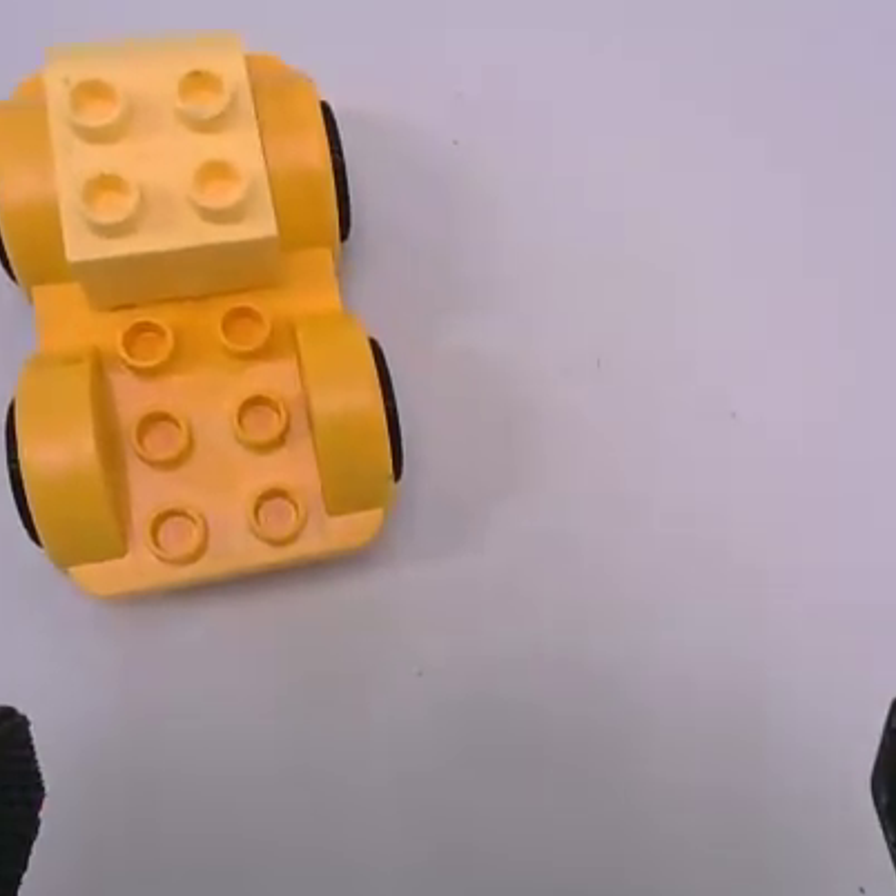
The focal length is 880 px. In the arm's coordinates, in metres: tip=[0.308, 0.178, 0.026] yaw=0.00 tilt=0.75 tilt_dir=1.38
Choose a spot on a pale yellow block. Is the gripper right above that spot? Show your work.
Pale yellow block: at (161, 166)
Going straight down, the gripper lands at: (393, 726)
Error right in the image ≈ -0.042 m
Error up in the image ≈ 0.085 m
Image right, in the arm's axes = (cos(yaw), sin(yaw)) = (cos(0.00), sin(0.00)) = (1.000, 0.000)
Image up, in the arm's axes = (-sin(yaw), cos(yaw)) = (0.000, 1.000)
Move = error right × image right + error up × image up = -0.042 × (1.000, 0.000) + 0.085 × (0.000, 1.000) = (-0.042, 0.085) m
Target = tip + move = (0.308, 0.178) + (-0.042, 0.085) = (0.266, 0.263) m
Length of the move = √((-0.042)² + 0.085²) = 0.095 m
Lined up (within 0.02 m)? 0.095 ≥ 0.02, so no
